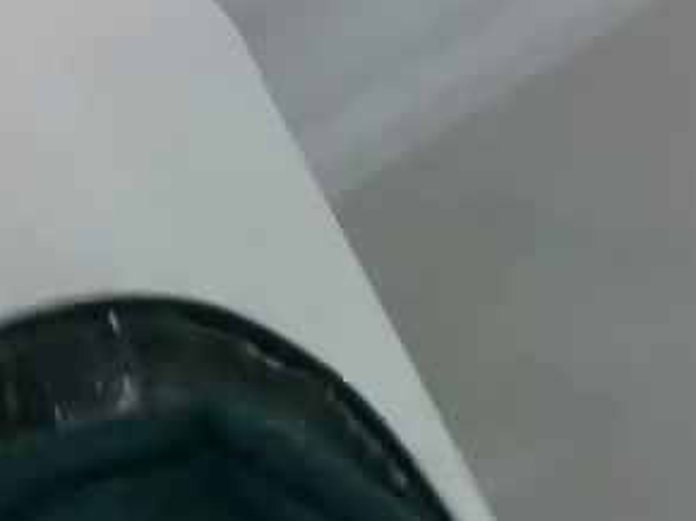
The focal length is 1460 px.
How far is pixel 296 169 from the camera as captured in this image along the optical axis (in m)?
0.811

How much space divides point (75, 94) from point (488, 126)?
3.372 feet

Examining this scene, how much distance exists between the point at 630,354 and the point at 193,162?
3.379ft

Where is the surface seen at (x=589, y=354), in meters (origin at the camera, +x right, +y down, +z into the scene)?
(0.272, 0.106, 1.646)

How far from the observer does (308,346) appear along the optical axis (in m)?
0.711

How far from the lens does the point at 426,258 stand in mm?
1660

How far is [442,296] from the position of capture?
5.470 feet

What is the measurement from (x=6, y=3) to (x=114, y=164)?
0.078 meters

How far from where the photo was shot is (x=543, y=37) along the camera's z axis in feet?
4.695

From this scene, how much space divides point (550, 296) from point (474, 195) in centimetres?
14.2

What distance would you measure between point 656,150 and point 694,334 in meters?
0.210

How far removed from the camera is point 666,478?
165.7 centimetres

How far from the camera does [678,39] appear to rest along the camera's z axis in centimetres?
155.8

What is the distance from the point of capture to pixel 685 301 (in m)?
1.613

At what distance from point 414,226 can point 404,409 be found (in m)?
0.883

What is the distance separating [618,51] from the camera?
1.572 metres

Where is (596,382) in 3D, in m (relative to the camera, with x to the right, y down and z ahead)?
(0.281, 0.139, 1.652)

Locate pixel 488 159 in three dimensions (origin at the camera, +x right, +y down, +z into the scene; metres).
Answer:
(0.155, -0.111, 1.622)
